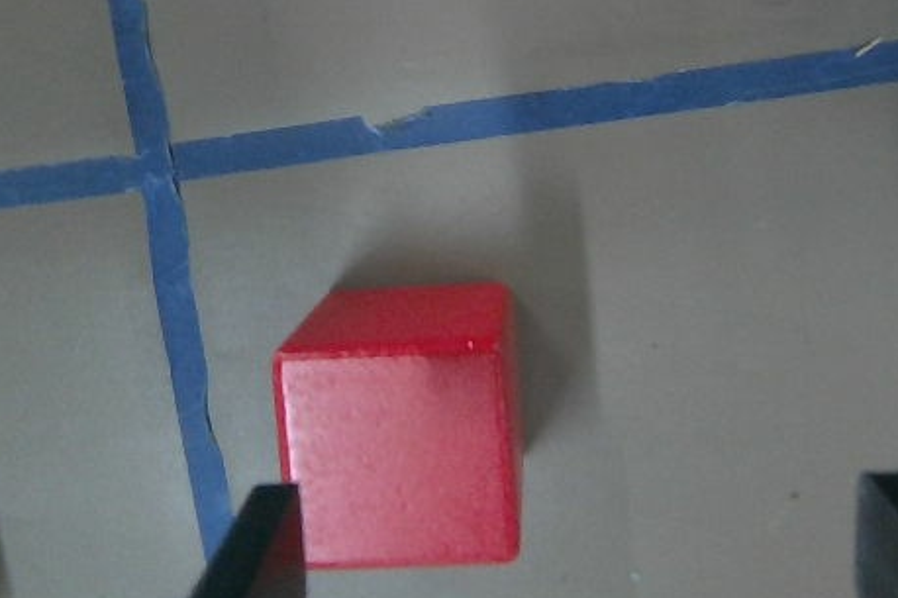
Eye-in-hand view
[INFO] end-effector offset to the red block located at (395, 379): 3.5 cm to the left, 1.0 cm up, 3.1 cm forward
